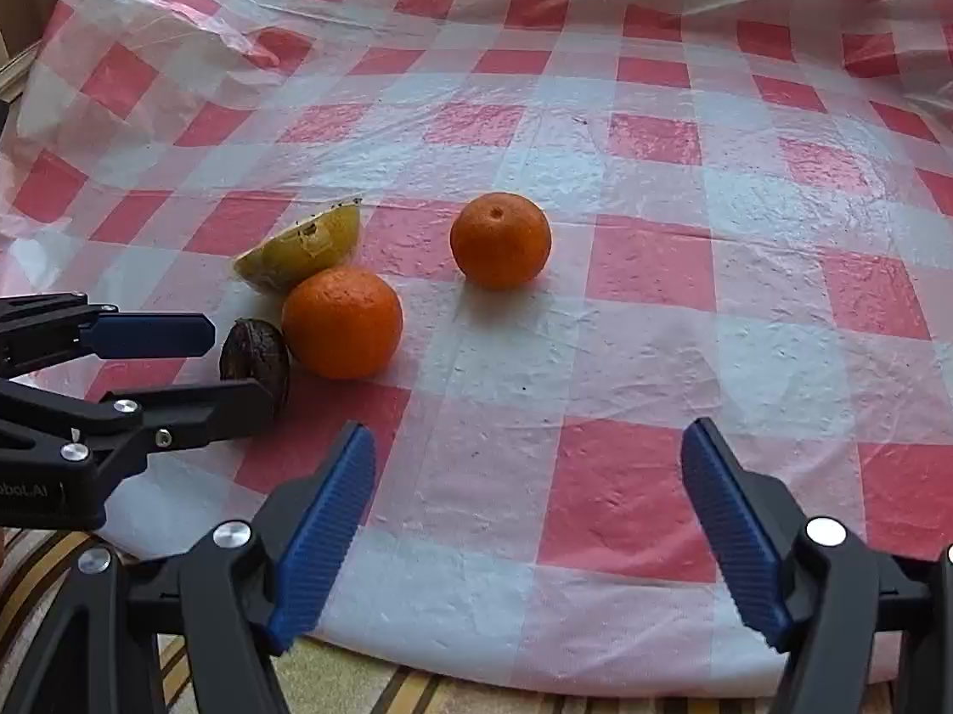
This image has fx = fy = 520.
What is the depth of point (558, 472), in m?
0.167
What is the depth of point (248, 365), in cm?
16.4
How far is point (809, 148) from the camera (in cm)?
30.3
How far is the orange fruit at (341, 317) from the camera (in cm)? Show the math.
True size ≈ 4.1 cm
Edge pixels: (341, 266), (341, 379)
Size in pixels = 379 − 266 = 113 px
Depth = focal length × true size ÷ size in pixels = 520 × 4.1 ÷ 113 = 18.9 cm
